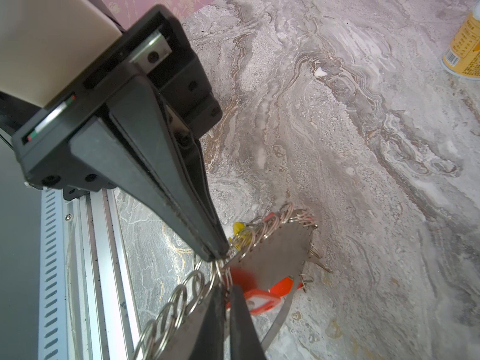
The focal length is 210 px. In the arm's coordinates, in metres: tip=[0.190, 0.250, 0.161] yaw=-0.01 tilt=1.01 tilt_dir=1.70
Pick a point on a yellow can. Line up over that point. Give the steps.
Yellow can: pixel (470, 46)
Spot straight below the gripper: (254, 302)
Error right in the picture ≈ 0.292 m
Error up in the picture ≈ 0.259 m
Picture right, in the arm's axes = (cos(yaw), sin(yaw)) = (cos(-0.01), sin(-0.01)) = (1.000, -0.010)
Picture up, in the arm's axes = (-sin(yaw), cos(yaw)) = (0.010, 1.000)
Move = error right × picture right + error up × picture up = 0.292 × (1.000, -0.010) + 0.259 × (0.010, 1.000) = (0.295, 0.256) m
New position = tip + move = (0.190, 0.250) + (0.295, 0.256) = (0.485, 0.506) m
Distance to move = √(0.295² + 0.256²) = 0.391 m
Already lined up (within 0.02 m)? 0.391 ≥ 0.02, so no
